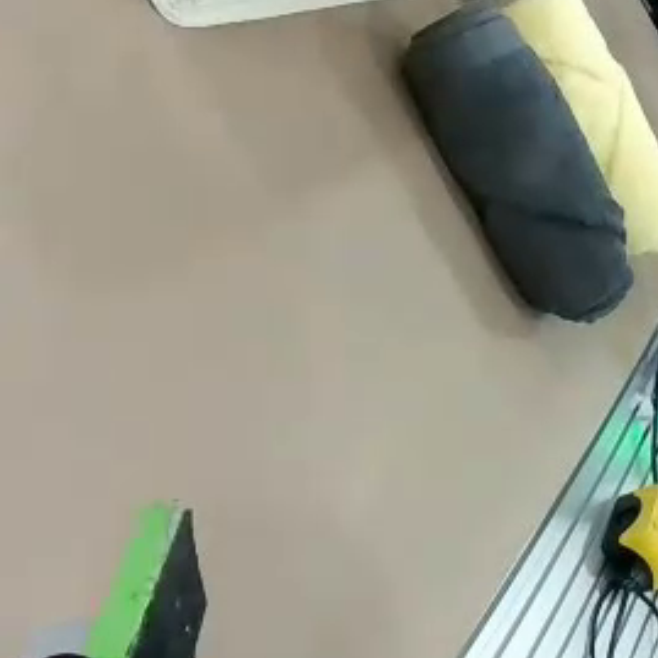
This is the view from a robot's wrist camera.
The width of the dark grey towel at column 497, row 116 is 80 mm.
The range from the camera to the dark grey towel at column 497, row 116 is 514 mm.
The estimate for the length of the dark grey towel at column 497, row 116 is 204 mm.
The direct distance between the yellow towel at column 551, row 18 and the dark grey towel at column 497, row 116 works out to 178 mm.
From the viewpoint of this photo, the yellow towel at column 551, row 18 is 650 mm away.
